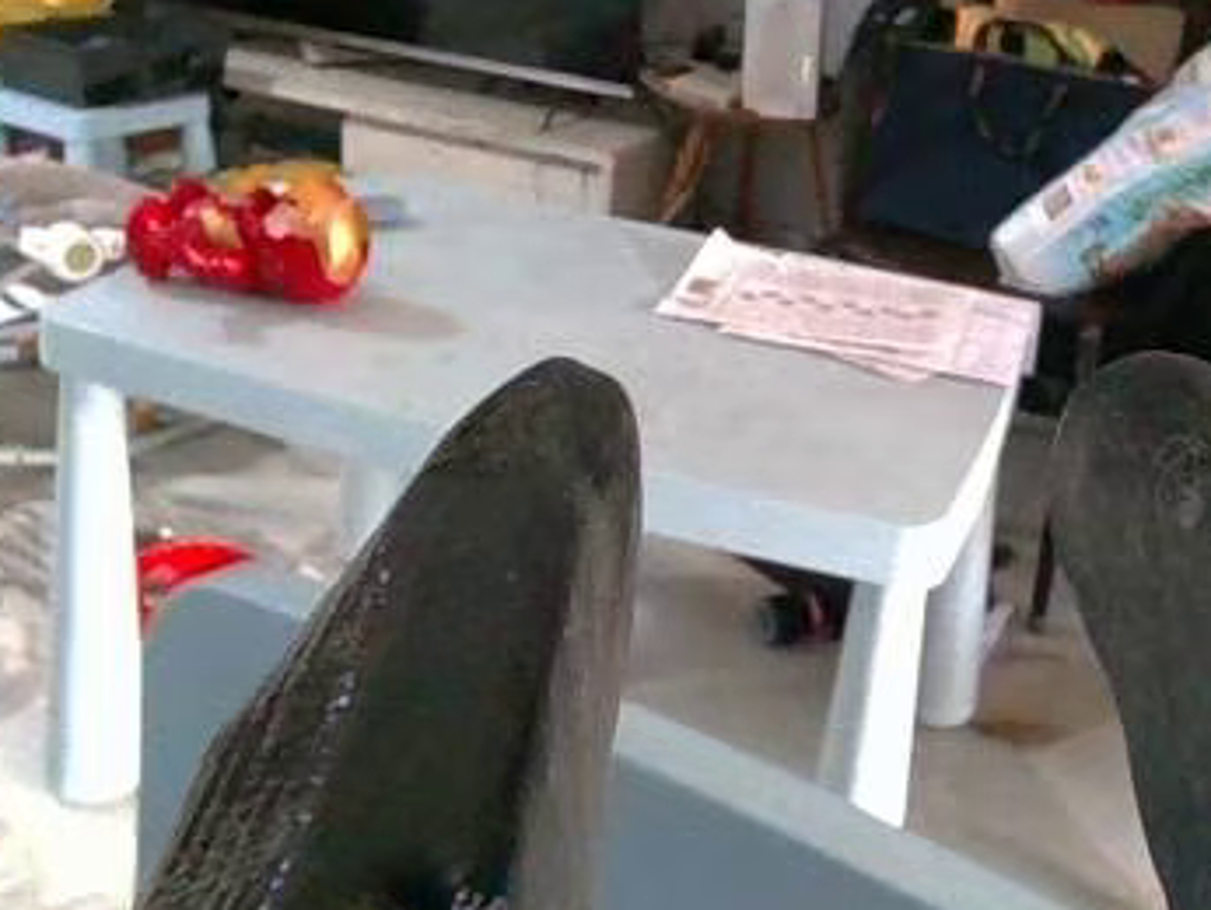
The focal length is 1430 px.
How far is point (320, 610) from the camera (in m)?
0.073
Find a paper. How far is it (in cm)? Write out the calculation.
Position in the image: (908, 330)
Opposite edges: (680, 276), (1032, 356)
Apparent size = sqrt((1032 - 680)**2 + (356 - 276)**2) = 361 px
Actual size ~ 31.1 cm
Distance = focal length * actual size / apparent size = 1430 * 31.1 / 361 = 123.2 cm
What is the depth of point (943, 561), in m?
0.921
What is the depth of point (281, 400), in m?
1.002
